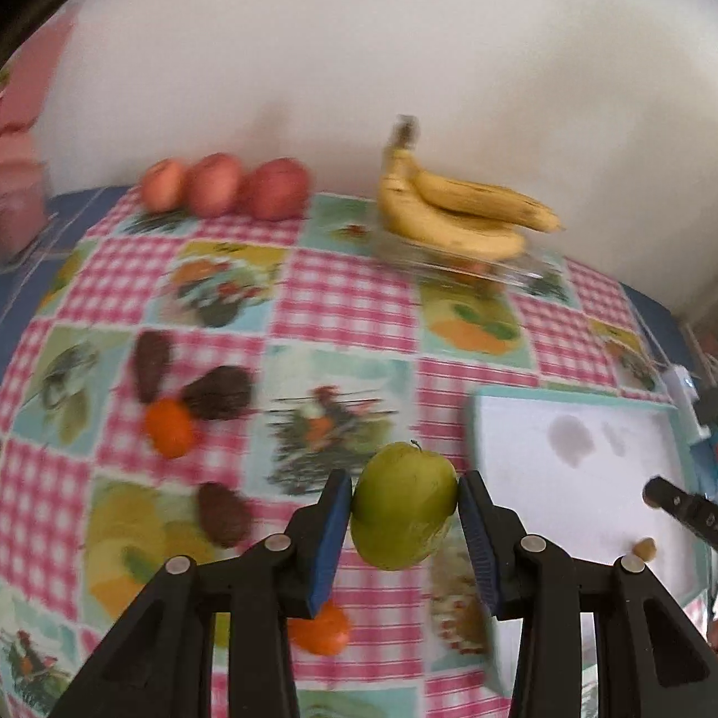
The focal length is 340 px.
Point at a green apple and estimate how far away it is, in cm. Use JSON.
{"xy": [405, 492], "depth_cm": 11.0}
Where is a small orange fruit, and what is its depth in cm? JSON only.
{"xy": [167, 419], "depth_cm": 17.4}
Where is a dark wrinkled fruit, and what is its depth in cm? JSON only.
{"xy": [220, 394], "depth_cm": 19.9}
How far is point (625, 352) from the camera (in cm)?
38.4
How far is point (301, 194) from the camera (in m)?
0.316
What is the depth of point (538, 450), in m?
0.268
